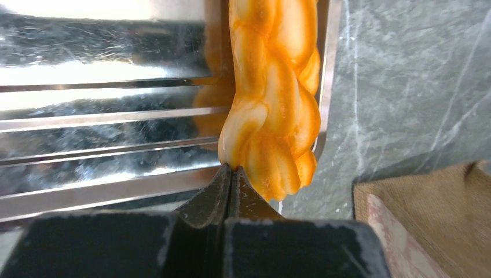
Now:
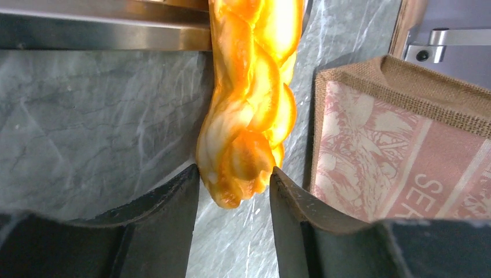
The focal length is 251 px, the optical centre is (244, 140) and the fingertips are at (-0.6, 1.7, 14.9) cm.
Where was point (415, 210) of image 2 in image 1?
out of view
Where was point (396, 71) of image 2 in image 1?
[484, 187]
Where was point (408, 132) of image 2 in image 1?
out of view
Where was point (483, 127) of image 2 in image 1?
out of view
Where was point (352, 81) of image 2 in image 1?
[388, 203]
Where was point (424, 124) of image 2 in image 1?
out of view
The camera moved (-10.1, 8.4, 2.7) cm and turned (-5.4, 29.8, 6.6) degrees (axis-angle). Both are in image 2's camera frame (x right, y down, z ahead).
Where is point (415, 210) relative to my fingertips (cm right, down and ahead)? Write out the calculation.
Same point in image 1: out of view, so can't triangulate
Depth ~ 23.7 cm
Right of the camera ~ 16.3 cm
Down from the camera ~ 6.7 cm
From the fingertips = (right, down, depth) - fingertips = (16.3, 6.7, 23.7) - (-0.6, 1.7, 14.9) = (16.9, 5.0, 8.8) cm
If I closed now, would that point be between the fingertips? no
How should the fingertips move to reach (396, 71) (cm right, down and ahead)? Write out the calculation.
Same point in image 1: (484, 187)
Lens distortion: small
With the camera's turn undone = (484, 187) rotated by (5.4, -29.8, -6.6) degrees = (307, 139)
Parallax in x = 307 - 396 = -89 px
Pixels from centre = 307 - 244 = 63 px
Depth = (focal length * move right - pixels from centre * move ahead) / parallax = (251 * (-10.1) - 63 * 2.7) / (-89) = (-2535.1 - 170.1) / (-89) = -2705.2 / (-89) = 30.4 cm
Right of the camera ~ 18.7 cm
Down from the camera ~ -8.5 cm
From the fingertips = (right, down, depth) - fingertips = (18.7, -8.5, 30.4) - (-0.6, 1.7, 14.9) = (19.3, -10.2, 15.5) cm
If I closed now, would that point be between the fingertips? no
